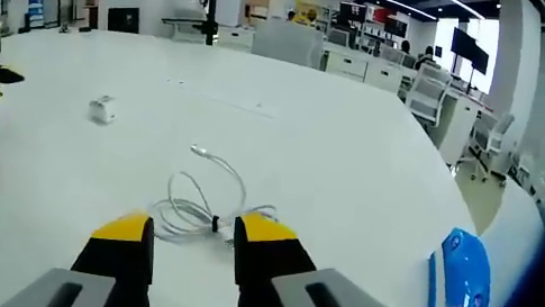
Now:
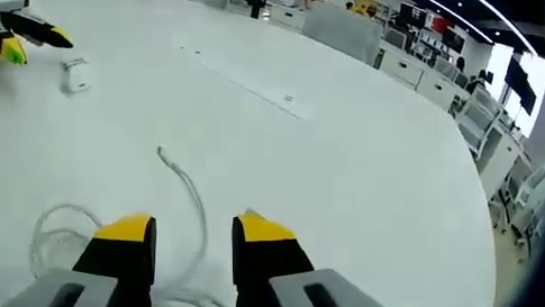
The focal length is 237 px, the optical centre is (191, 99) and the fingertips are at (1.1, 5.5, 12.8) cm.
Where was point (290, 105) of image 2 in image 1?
[263, 111]
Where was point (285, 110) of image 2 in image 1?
[262, 116]
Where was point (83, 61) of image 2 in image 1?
[109, 98]
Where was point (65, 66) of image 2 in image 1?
[98, 103]
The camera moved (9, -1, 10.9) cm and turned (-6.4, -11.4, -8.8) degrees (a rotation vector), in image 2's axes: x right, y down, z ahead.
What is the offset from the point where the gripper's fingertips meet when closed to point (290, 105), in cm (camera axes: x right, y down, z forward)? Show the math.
In image 1: (263, 111)
Lens distortion: too large to triangulate
Depth by eye ≈ 33.0 cm
Right of the camera ≈ 14.6 cm
Down from the camera ≈ 0.8 cm
Offset = (right, down, depth) - fingertips = (14.6, 0.8, 33.0) - (1.1, 5.5, 12.8) = (13.5, -4.7, 20.2) cm
Between the fingers? no
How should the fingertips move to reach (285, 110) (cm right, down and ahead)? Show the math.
In image 1: (262, 116)
Lens distortion: too large to triangulate
Depth by eye ≈ 31.4 cm
Right of the camera ≈ 13.2 cm
Down from the camera ≈ 1.5 cm
Offset = (right, down, depth) - fingertips = (13.2, 1.5, 31.4) - (1.1, 5.5, 12.8) = (12.1, -4.0, 18.6) cm
Between the fingers? no
